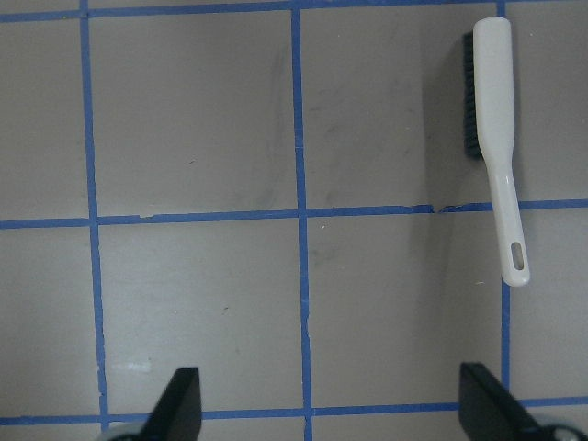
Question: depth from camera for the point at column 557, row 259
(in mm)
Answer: I'd say 501 millimetres.

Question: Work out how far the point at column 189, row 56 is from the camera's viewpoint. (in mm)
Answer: 487 millimetres from the camera.

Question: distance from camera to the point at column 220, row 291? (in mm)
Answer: Roughly 503 millimetres from the viewpoint.

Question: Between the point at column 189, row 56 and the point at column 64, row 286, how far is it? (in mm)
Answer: It's about 307 millimetres.

